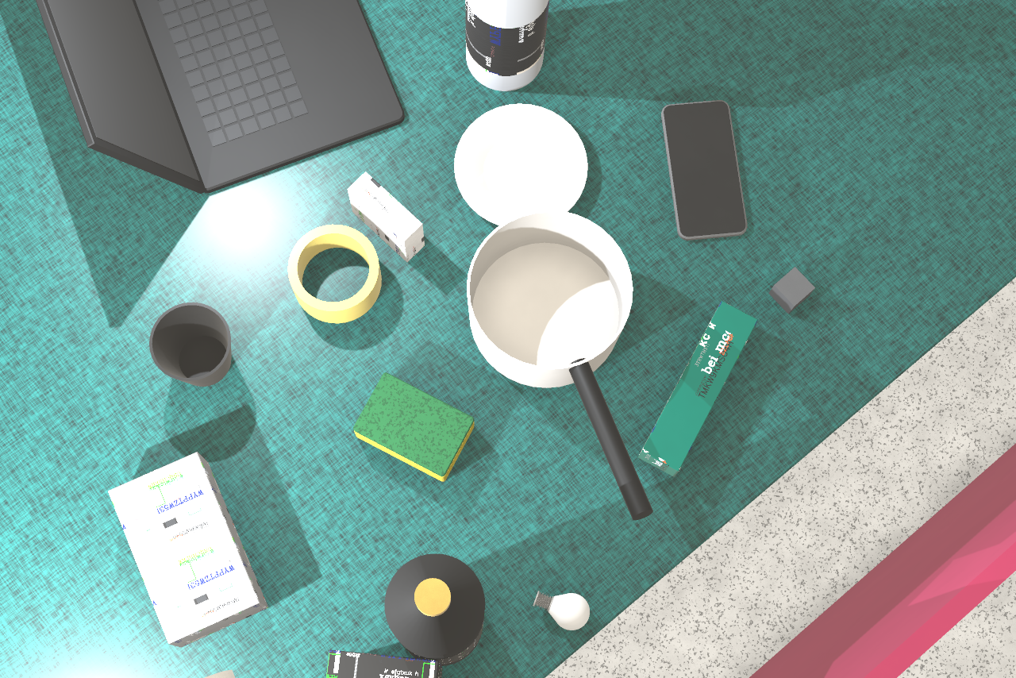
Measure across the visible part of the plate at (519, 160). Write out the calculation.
Real size ≈ 14.6 cm
Opposite edges: (455, 174), (584, 148)
Size in the image = √((584 - 455)² + (174 - 148)²) = 132 px
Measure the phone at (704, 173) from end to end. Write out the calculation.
Real size ≈ 15.9 cm
Opposite edges: (694, 102), (713, 237)
Size in the image = √((713 - 694)² + (237 - 102)²) = 136 px
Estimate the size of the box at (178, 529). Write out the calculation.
Real size ≈ 17.0 cm
Opposite edges: (154, 471), (219, 628)
Size in the image = √((219 - 154)² + (628 - 471)²) = 170 px
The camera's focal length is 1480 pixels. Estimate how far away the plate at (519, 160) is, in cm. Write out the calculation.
Depth = focal length × real size / size in the image = 1480 × 14.6 / 132 = 163.7 cm
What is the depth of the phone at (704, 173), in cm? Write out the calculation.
Depth = focal length × real size / size in the image = 1480 × 15.9 / 136 = 173.0 cm
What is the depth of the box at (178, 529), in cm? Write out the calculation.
Depth = focal length × real size / size in the image = 1480 × 17.0 / 170 = 148.0 cm
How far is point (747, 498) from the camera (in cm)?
155.9
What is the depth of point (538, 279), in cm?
161.0
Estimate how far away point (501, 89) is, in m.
1.67
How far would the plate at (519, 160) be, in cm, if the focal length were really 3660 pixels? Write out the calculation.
Depth = focal length × real size / size in the image = 3660 × 14.6 / 132 = 404.8 cm
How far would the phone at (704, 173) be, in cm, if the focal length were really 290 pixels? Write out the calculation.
Depth = focal length × real size / size in the image = 290 × 15.9 / 136 = 33.9 cm
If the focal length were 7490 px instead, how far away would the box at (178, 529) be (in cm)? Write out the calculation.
Depth = focal length × real size / size in the image = 7490 × 17.0 / 170 = 749.0 cm
